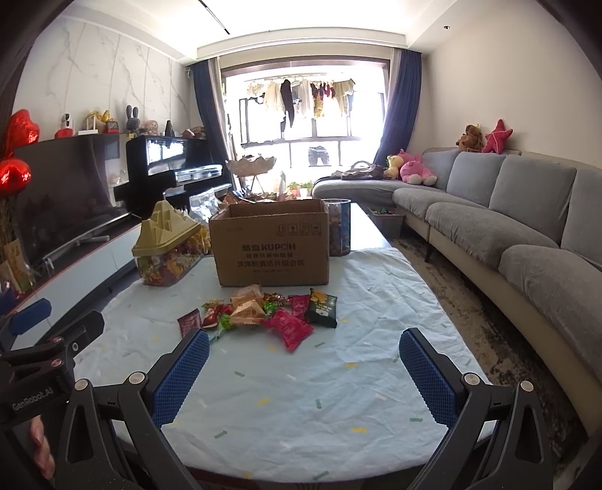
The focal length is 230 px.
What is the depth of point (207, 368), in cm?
27.1
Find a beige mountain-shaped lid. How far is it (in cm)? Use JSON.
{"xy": [168, 227], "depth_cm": 49.9}
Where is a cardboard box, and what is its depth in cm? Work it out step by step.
Position in the image: (266, 244)
Edges: (212, 245), (328, 241)
Size in pixels = sqrt((328 - 212)^2 + (245 - 241)^2) = 116 px
Physical size ≈ 22.7 cm
Depth = focal length * physical size / size in pixels = 230 * 22.7 / 116 = 45.0 cm
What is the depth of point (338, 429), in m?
0.190
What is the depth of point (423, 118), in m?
2.332
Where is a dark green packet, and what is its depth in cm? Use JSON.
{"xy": [320, 312], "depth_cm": 34.9}
